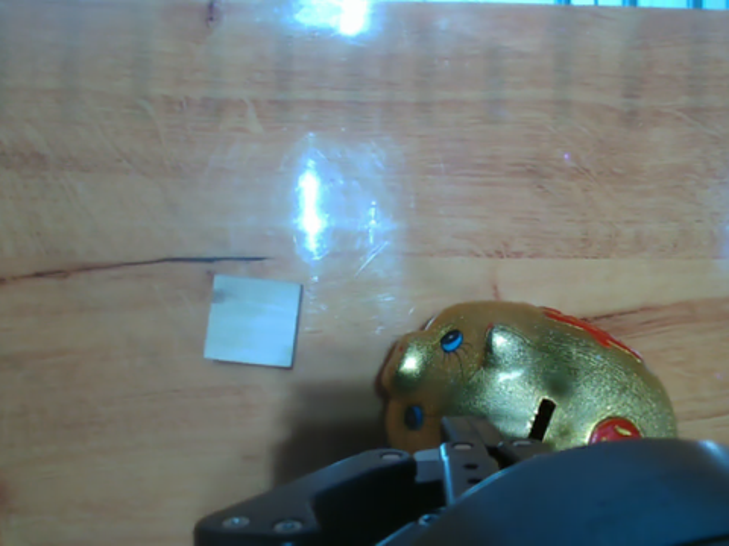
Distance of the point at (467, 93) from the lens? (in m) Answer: ~0.453 m
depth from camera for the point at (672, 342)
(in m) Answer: ~0.458 m
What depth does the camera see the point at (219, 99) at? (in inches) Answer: ~17.4 in
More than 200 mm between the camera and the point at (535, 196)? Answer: yes
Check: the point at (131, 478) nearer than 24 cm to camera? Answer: no
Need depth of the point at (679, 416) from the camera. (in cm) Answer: ~45.8 cm
